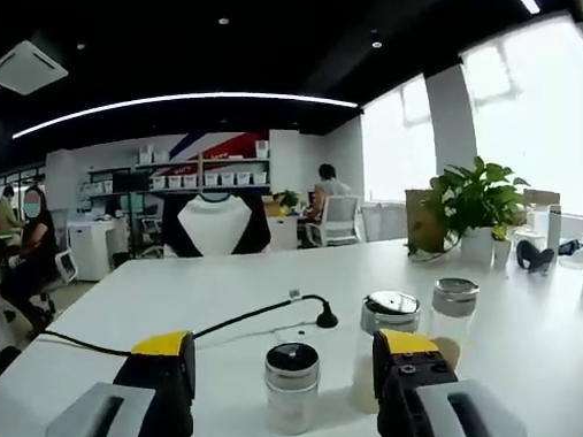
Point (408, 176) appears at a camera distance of 10.1 ft.
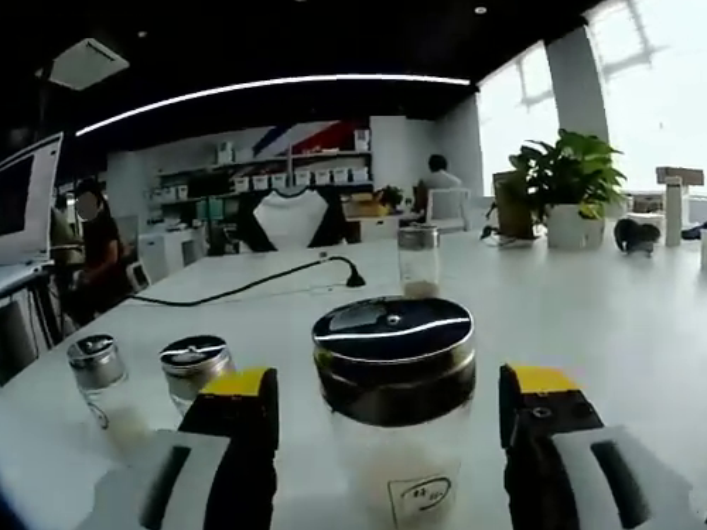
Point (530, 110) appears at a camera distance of 8.6 ft.
